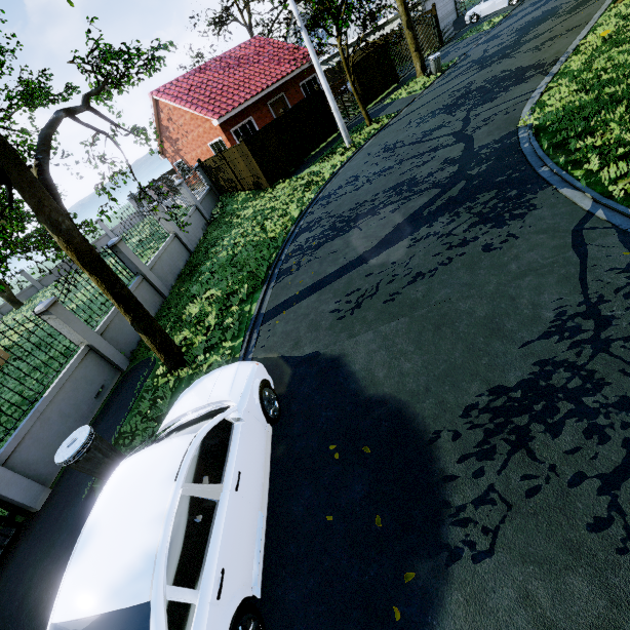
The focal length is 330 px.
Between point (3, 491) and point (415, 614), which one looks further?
point (3, 491)

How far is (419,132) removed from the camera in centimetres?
1251

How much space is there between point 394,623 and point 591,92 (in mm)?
11460

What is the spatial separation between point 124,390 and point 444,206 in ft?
29.6

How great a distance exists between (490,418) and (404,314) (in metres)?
2.28

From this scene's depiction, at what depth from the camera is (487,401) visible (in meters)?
3.85

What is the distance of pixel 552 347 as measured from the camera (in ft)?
13.0

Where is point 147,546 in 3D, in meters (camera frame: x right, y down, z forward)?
(-1.48, 2.04, 2.91)

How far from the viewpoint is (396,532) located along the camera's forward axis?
334 centimetres

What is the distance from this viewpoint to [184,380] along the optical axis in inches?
286

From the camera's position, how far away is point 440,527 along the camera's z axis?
10.5 ft

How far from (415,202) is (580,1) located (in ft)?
56.4

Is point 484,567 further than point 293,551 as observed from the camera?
No

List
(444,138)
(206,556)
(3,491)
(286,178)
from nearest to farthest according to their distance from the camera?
(206,556)
(3,491)
(444,138)
(286,178)

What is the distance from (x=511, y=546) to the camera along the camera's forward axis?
9.34 feet

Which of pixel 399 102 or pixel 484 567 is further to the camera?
pixel 399 102

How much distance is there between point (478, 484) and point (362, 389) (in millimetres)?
1933

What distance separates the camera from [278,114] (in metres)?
22.9

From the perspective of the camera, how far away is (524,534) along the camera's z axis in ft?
9.39

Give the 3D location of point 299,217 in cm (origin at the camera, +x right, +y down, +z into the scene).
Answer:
(-58, -364, 1214)

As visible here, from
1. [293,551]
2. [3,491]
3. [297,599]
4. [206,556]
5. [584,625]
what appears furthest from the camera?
[3,491]

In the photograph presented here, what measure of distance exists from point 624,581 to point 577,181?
6202 mm

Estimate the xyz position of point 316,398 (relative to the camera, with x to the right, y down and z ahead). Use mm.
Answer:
(27, 1312, 5177)
